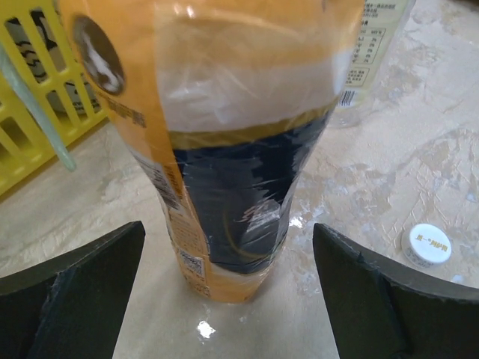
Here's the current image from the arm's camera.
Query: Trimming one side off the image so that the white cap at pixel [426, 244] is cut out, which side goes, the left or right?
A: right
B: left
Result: A
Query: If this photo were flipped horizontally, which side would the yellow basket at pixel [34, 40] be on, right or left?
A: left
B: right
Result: B
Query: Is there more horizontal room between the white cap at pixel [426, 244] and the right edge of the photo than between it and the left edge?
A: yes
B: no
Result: B
